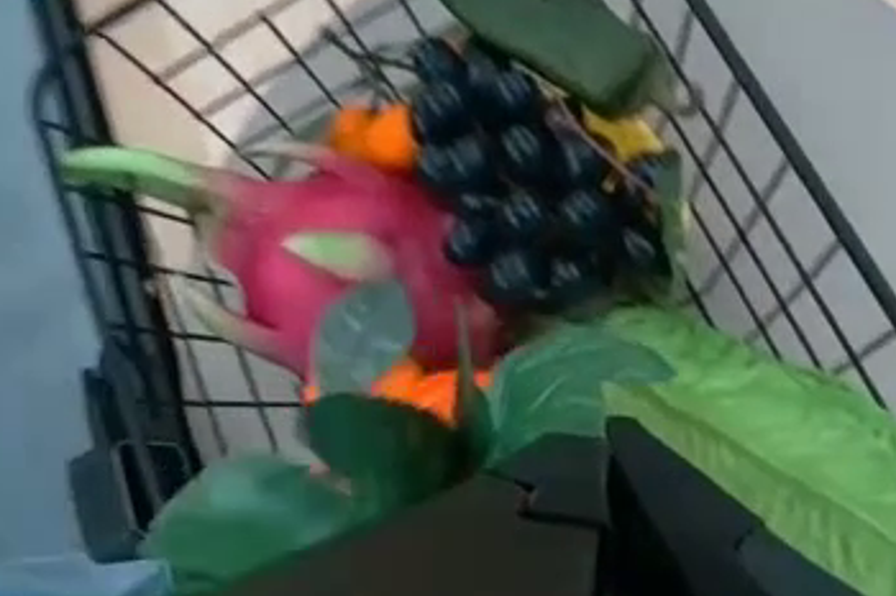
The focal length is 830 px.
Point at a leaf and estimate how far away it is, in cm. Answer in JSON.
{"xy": [364, 331], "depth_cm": 27.1}
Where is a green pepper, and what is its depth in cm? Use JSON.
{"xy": [523, 8], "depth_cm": 28.5}
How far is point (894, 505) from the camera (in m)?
0.17
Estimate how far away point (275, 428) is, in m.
0.38
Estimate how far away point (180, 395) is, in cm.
39.4
